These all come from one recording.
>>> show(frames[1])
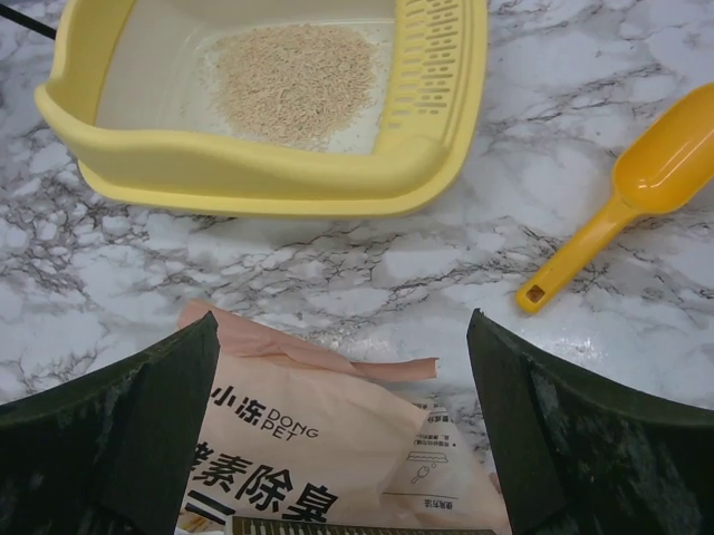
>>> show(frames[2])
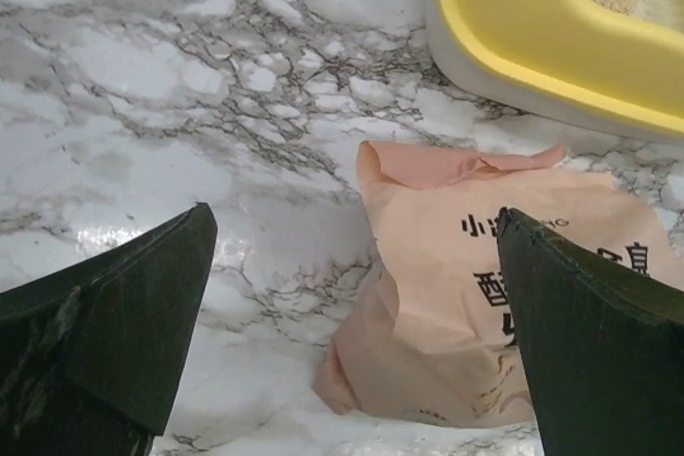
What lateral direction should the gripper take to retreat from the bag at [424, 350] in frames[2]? left
